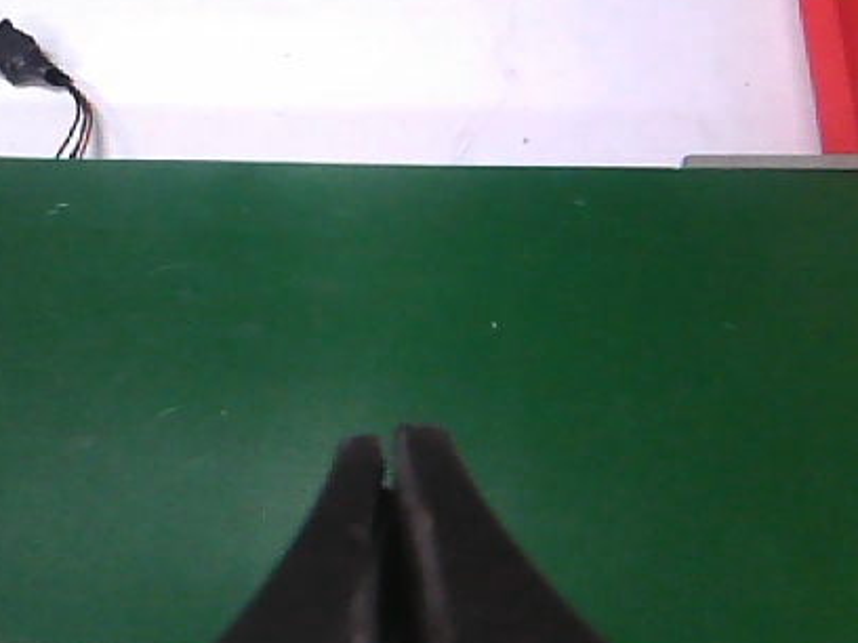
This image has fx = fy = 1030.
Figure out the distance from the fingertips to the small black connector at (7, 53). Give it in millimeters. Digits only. 365
